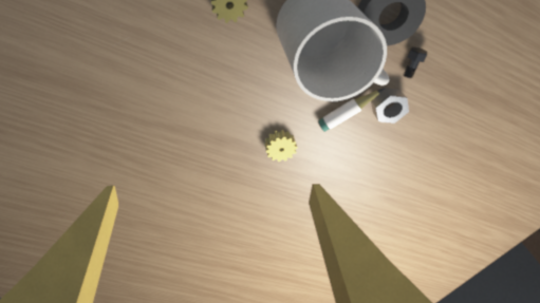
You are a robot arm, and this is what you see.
How far forward is the mug at (333,48), measured from the fingertips along where the gripper points?
307 mm
Is the roll of tape at (406,15) left or right of the robot hand?
Right
What's the camera's distance to the gear at (280,146)?
502 mm
The gear at (280,146) right of the gripper? (Y/N)
Y
Still short of the bolt at (414,60) after the jaws advance 400 mm straight ahead? (Y/N)
N
quick check: the marker at (347,111) left or right of the tool tip
Right
What is the forward (approach-axis) distance from the jaw tips to the marker at (347,111)?
296 mm
